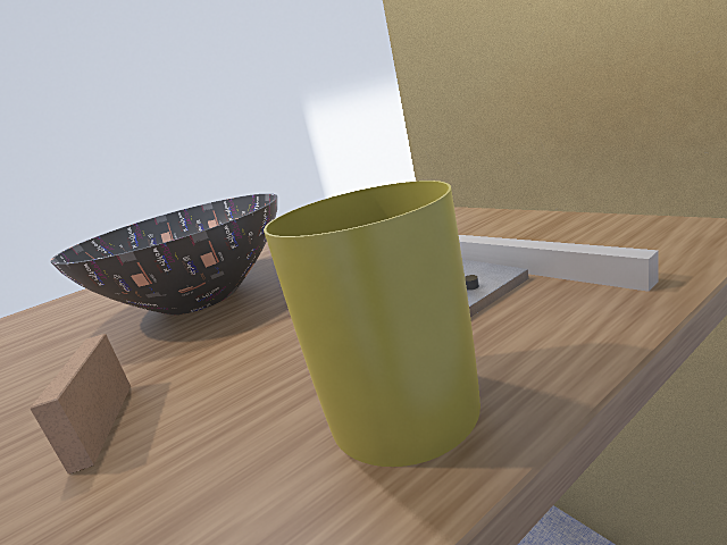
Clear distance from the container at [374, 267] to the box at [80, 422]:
14.6 centimetres
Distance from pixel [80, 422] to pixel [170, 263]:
16.7 centimetres
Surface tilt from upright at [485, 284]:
89°
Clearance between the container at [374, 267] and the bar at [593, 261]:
14.7 centimetres
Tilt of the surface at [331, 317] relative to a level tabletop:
89°
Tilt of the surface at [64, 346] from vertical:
90°
